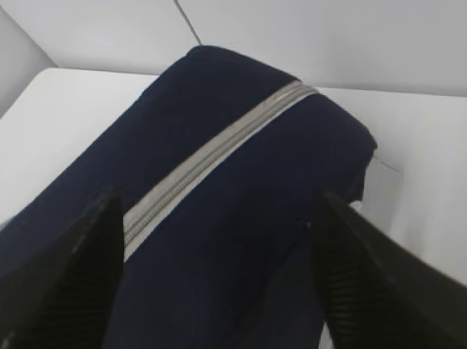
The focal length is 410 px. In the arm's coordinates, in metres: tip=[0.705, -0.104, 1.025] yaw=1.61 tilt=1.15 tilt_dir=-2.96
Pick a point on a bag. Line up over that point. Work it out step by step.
Bag: pixel (225, 224)
Where the gripper would land: (259, 287)
Error right in the picture ≈ -0.009 m
Error up in the picture ≈ 0.023 m
Picture right, in the arm's axes = (cos(yaw), sin(yaw)) = (cos(1.61), sin(1.61)) = (-0.039, 0.999)
Picture up, in the arm's axes = (-sin(yaw), cos(yaw)) = (-0.999, -0.039)
Move = error right × picture right + error up × picture up = -0.009 × (-0.039, 0.999) + 0.023 × (-0.999, -0.039) = (-0.023, -0.010) m
Target = tip + move = (0.705, -0.104) + (-0.023, -0.010) = (0.682, -0.114) m
Distance to move = √((-0.023)² + (-0.010)²) = 0.025 m
Lined up before the move (within 0.02 m)? 0.025 ≥ 0.02, so no
